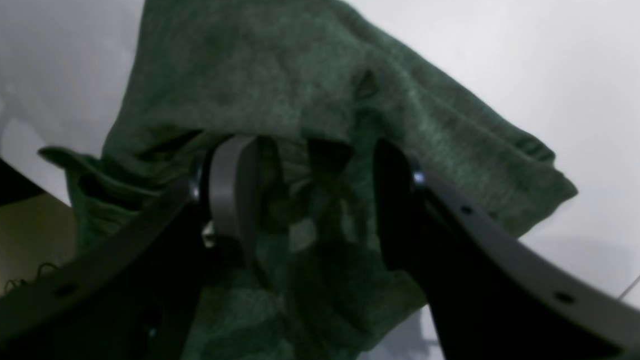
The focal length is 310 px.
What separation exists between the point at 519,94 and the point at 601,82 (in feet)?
0.097

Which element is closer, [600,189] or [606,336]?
[606,336]

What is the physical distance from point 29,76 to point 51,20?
52mm

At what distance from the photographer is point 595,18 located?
12.1 centimetres

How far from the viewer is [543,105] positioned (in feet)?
0.441

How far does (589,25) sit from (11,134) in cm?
38.4

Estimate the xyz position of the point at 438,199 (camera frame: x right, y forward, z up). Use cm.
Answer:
(3.1, 8.2, -0.5)

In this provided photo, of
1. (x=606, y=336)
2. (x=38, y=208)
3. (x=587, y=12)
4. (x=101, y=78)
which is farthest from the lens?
(x=38, y=208)

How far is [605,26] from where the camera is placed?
0.121 m

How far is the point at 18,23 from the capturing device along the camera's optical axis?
0.684ft

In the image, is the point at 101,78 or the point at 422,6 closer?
the point at 422,6

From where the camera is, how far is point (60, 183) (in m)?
0.245

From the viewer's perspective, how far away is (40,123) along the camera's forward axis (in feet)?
0.758

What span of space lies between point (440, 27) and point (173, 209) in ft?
0.433

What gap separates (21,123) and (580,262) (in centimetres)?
38.6

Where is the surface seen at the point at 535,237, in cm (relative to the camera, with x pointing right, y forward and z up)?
(10.6, 15.2, -2.9)

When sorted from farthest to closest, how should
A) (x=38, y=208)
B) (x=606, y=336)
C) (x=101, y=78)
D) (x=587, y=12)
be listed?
1. (x=38, y=208)
2. (x=101, y=78)
3. (x=587, y=12)
4. (x=606, y=336)

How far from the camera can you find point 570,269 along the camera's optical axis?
5.95 inches

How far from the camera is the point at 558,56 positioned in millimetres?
128

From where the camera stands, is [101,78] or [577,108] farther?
[101,78]

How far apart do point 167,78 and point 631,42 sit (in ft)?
0.621

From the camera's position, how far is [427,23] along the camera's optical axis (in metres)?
0.138

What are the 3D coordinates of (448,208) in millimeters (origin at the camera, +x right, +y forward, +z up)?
(32, 77, -7)
